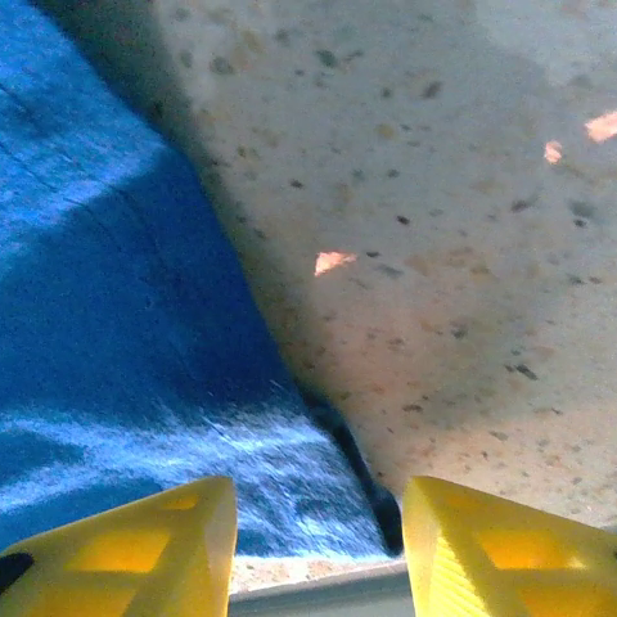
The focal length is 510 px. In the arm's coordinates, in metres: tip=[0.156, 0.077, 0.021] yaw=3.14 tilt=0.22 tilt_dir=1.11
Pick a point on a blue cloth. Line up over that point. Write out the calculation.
Blue cloth: at (91, 366)
Spot straight below the gripper: (324, 449)
Offset right in the picture ≈ -0.044 m
Offset up in the picture ≈ 0.019 m
Picture right, in the arm's axes = (cos(yaw), sin(yaw)) = (cos(3.14), sin(3.14)) = (-1.000, 0.002)
Picture up, in the arm's axes = (-sin(yaw), cos(yaw)) = (-0.002, -1.000)
Move = offset right · picture right + offset up · picture up = -0.044 · (-1.000, 0.002) + 0.019 · (-0.002, -1.000) = (0.044, -0.019) m
Target = tip + move = (0.156, 0.077) + (0.044, -0.019) = (0.200, 0.058) m
Distance to move = √(0.044² + (-0.019)²) = 0.048 m
Lined up to begin with (within 0.02 m)? 0.048 ≥ 0.02, so no
